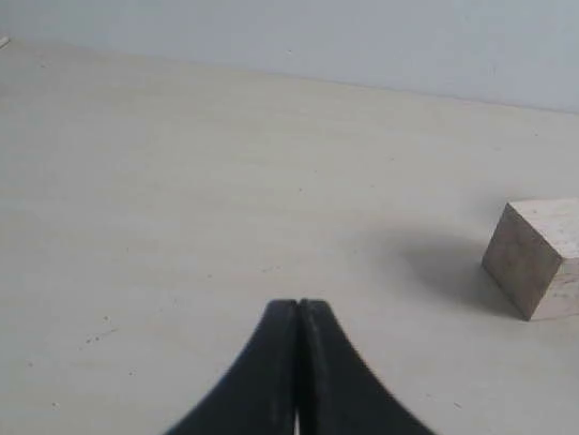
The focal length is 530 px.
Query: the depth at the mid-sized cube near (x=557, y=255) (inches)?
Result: 12.7 in from the camera.
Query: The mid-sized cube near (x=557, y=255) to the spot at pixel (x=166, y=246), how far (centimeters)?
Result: It's about 26.3 cm.
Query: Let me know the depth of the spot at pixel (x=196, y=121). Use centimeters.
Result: I'd say 54.6 cm.
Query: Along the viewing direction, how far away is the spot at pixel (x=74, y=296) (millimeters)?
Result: Maybe 348 mm.
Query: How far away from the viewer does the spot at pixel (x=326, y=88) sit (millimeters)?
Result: Somewhere near 644 mm.
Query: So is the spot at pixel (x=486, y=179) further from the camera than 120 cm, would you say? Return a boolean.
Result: False
